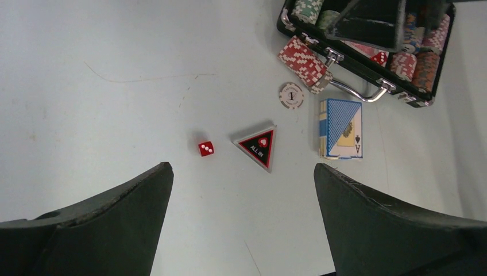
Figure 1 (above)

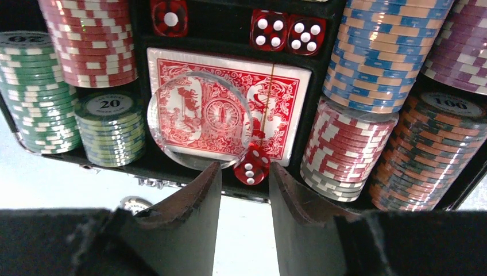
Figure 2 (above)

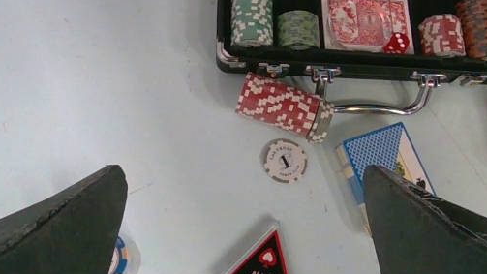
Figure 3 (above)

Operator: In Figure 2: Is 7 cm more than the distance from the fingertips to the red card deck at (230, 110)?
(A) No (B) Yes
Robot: (B) Yes
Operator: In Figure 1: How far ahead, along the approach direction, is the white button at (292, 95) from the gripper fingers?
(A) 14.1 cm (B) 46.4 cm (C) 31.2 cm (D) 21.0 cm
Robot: (D) 21.0 cm
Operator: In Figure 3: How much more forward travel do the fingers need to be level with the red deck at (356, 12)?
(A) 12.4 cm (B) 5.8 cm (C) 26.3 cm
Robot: (C) 26.3 cm
